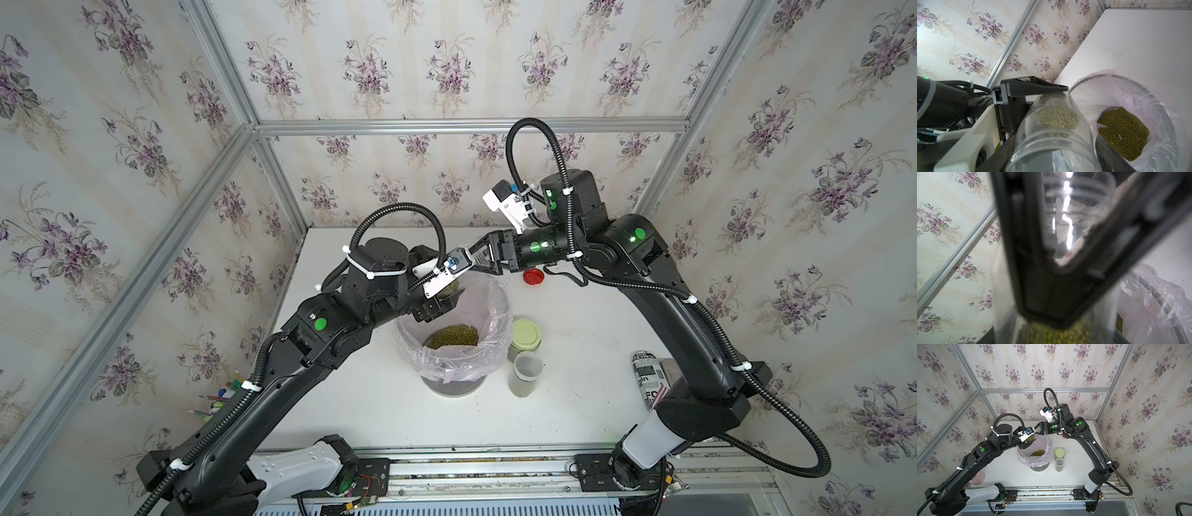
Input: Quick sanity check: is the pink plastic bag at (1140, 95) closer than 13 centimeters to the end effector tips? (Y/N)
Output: N
